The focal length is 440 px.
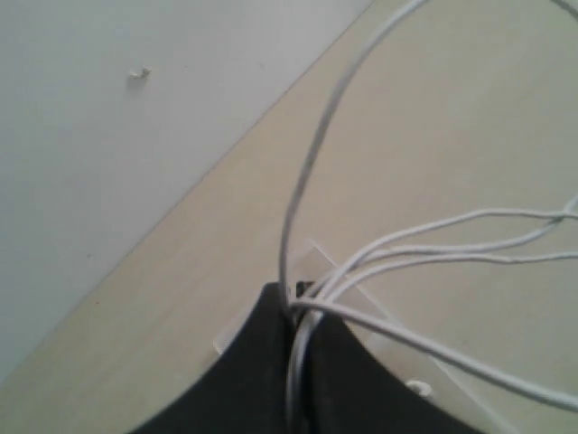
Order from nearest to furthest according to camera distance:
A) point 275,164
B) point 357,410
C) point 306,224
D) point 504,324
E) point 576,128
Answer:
point 357,410 < point 504,324 < point 576,128 < point 306,224 < point 275,164

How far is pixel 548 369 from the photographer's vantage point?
0.785ft

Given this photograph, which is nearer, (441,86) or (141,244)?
(441,86)

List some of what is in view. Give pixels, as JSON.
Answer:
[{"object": "white earphone cable", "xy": [312, 154]}, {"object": "clear case", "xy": [316, 256]}]

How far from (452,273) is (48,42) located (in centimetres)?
32.0

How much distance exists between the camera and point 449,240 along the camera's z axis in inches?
11.78

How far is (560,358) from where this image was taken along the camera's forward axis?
0.239 m

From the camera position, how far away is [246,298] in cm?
35.8

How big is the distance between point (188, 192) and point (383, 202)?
8.56 inches

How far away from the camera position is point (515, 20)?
0.364 m

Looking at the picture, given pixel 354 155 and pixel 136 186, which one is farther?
pixel 136 186

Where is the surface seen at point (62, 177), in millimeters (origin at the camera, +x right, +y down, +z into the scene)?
(-189, -16, 377)

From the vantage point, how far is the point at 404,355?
0.905 ft

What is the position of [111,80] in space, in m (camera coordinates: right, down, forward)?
(-0.141, -0.093, 0.358)

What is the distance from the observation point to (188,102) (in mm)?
409

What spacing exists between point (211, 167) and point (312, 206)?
0.143 meters

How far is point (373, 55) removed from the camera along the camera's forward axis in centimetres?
42.5

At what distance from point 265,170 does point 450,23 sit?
8.28 inches
